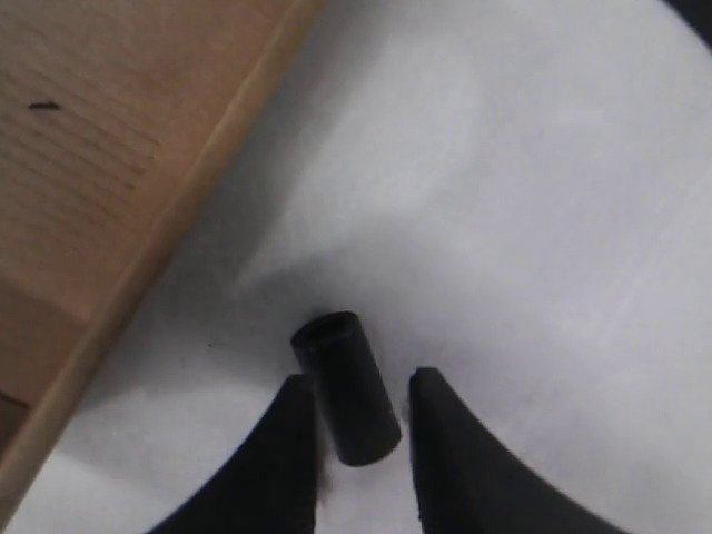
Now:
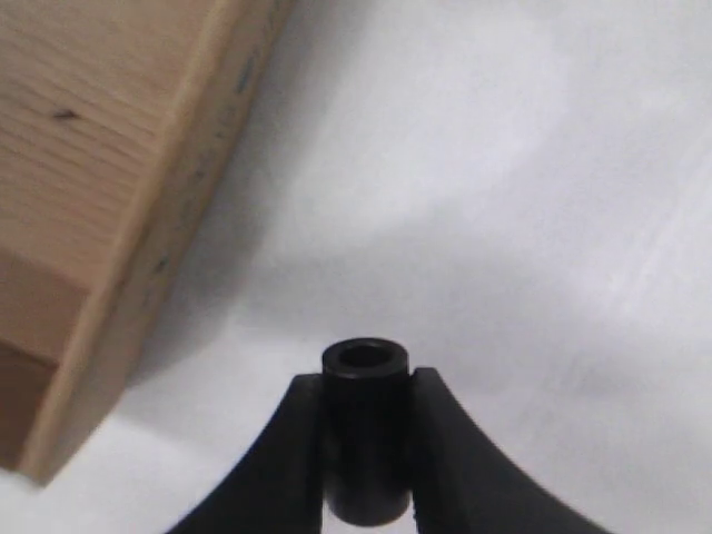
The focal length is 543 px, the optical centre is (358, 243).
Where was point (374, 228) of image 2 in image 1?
[474, 266]
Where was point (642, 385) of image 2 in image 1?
out of view
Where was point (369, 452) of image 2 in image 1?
moved
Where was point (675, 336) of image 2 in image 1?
out of view
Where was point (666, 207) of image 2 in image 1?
out of view
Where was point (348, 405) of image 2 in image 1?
moved
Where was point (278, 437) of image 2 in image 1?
on the gripper
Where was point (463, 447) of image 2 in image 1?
on the gripper
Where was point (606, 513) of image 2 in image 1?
out of view
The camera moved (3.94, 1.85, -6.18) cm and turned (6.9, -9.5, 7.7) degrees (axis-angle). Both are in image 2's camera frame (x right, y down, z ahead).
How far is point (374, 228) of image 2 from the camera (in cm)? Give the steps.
Same point in image 1: (474, 266)
Lens distortion: small
Corrected for the turn = (474, 266) rotated by (-6.9, 9.5, -7.7) degrees = (581, 312)
Shift in x = 581 − 374 = 207 px
Pixels from centre = 581 − 358 = 223 px
Depth = (focal length × move right − pixels from centre × move ahead) ÷ shift = (543 × 3.94 − 223 × (-6.18)) ÷ 207 = (2139.42 − (-1378.14)) ÷ 207 = 3517.56 ÷ 207 = 17.0 cm
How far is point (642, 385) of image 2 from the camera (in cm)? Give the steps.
Same point in image 1: out of view, so can't triangulate
Depth ≈ 18.6 cm
